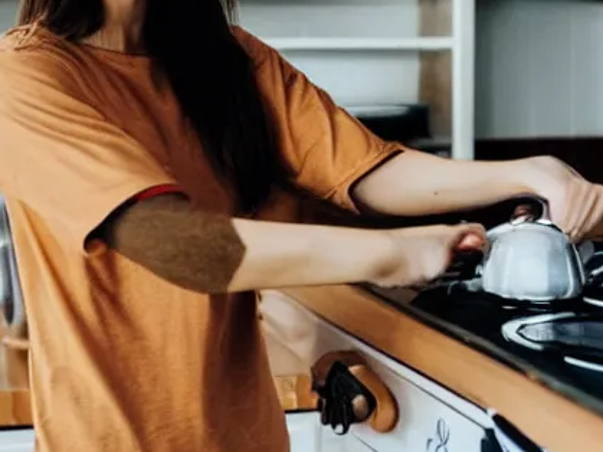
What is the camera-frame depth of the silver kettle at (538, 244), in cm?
118.3
